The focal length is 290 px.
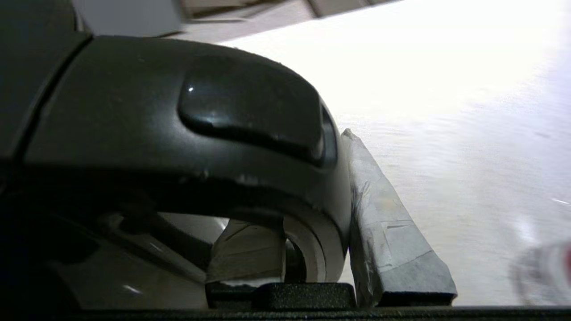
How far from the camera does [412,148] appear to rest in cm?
33.7

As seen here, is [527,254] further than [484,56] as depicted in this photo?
No

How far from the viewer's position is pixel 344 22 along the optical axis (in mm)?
443

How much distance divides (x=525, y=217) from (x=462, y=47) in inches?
9.93

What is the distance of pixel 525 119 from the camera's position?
1.156 feet

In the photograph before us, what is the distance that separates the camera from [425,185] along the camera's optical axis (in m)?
0.316

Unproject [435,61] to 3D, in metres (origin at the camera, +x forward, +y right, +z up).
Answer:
(0.398, 0.209, 0.142)

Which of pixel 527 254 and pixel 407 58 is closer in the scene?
pixel 527 254

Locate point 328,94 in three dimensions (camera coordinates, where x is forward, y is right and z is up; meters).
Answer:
(0.379, 0.056, 0.091)

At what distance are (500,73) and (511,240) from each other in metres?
0.235

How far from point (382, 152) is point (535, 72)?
25.9cm

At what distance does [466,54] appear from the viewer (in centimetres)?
40.4

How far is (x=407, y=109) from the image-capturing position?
363 millimetres

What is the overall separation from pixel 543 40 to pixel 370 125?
309 mm

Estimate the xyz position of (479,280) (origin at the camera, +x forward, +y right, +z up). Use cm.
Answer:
(27.1, 18.5, -11.2)

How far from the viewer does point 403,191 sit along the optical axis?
31.4 centimetres

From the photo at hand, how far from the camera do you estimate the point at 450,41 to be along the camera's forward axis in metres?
0.415

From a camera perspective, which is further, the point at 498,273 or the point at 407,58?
the point at 407,58

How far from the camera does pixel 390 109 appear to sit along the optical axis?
14.32 inches

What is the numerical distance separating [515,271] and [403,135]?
175 mm
